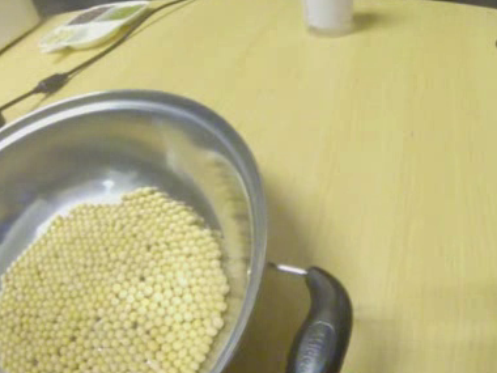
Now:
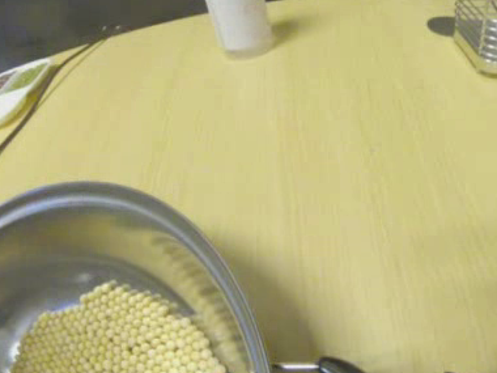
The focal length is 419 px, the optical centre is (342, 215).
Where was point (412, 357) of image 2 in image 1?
[395, 316]
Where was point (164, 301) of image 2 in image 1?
[194, 213]
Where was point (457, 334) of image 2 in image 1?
[436, 298]
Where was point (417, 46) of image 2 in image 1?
[481, 59]
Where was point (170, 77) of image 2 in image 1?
[254, 40]
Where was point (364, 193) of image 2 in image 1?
[393, 166]
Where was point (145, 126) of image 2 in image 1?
[220, 75]
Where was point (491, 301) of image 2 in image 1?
[476, 279]
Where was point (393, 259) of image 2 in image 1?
[400, 224]
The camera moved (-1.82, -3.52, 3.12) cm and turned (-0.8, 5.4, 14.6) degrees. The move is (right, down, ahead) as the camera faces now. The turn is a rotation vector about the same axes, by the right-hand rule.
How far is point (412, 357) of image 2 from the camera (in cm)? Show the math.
In image 1: (395, 316)
Lens distortion: too large to triangulate
Depth ≈ 21.7 cm
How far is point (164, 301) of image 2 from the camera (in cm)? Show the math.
In image 1: (194, 213)
Lens distortion: too large to triangulate
Depth ≈ 24.5 cm
